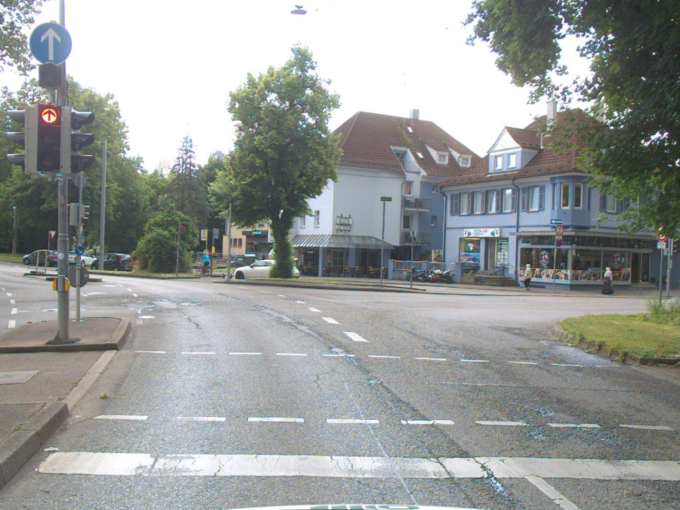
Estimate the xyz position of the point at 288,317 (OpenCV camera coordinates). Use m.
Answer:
(-1.22, 1.42, 16.27)

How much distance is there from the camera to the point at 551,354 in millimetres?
11707

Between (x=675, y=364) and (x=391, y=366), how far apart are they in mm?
4521

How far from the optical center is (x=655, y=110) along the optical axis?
14903mm

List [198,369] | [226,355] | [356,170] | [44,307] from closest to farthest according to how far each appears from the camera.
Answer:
[198,369] < [226,355] < [44,307] < [356,170]

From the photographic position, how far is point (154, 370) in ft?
28.4

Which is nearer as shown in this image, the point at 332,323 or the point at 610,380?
the point at 610,380

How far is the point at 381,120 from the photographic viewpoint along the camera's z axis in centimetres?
6417

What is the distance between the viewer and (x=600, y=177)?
18226 millimetres

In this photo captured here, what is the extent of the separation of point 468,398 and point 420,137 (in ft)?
193

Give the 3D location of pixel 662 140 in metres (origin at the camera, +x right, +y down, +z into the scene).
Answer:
(6.75, -2.30, 14.47)

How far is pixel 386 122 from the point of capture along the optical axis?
6422 centimetres

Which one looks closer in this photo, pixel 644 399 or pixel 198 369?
pixel 644 399

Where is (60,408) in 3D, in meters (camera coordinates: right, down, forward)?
(-2.43, 1.27, 5.94)

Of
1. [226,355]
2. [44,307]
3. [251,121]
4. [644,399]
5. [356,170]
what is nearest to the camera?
[644,399]

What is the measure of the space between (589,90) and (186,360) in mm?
12019

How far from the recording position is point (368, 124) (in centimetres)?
6273

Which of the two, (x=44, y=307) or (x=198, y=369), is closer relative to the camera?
(x=198, y=369)

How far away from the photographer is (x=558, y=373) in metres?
9.51

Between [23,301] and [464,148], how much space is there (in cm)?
5277

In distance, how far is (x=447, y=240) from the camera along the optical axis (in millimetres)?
54946

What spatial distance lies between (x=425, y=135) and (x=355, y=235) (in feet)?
46.1

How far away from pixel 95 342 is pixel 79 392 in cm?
344
